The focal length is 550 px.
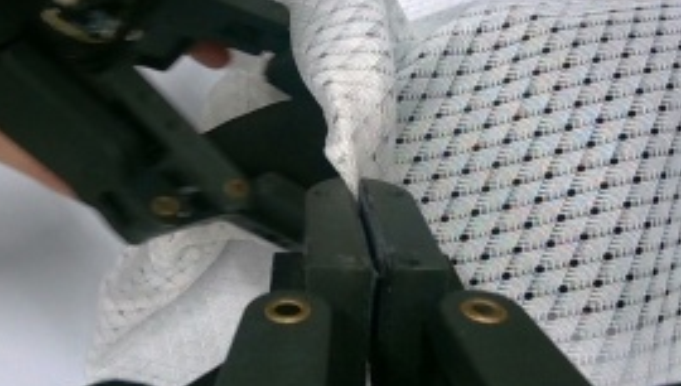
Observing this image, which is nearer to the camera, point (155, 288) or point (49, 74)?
point (49, 74)

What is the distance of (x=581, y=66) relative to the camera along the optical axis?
0.183 meters

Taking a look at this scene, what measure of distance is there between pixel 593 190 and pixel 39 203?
0.761ft

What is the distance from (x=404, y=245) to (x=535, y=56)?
12.6cm

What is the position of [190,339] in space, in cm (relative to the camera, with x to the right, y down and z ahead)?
(-5.4, 5.2, 19.3)

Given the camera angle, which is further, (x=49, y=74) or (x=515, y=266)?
(x=515, y=266)

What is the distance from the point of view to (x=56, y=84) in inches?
4.88

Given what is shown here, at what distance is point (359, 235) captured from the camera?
0.287ft

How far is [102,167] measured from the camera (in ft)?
0.442

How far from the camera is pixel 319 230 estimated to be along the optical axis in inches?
3.50

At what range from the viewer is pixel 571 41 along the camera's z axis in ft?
0.604

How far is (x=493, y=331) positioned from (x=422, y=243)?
2.0cm

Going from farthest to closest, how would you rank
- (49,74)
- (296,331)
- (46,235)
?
1. (46,235)
2. (49,74)
3. (296,331)

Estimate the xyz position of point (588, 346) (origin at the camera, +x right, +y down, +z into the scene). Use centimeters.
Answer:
(7.5, 4.7, 17.1)

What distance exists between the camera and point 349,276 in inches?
3.07

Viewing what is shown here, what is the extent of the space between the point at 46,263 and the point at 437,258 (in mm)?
209

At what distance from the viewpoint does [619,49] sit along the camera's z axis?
183mm

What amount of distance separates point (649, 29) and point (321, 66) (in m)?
0.115

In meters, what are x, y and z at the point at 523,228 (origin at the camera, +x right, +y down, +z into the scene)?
(0.057, 0.011, 0.174)

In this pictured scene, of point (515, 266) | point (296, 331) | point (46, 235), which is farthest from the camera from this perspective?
point (46, 235)

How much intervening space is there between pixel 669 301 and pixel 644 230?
24 mm

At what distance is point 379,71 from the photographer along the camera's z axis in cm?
14.0
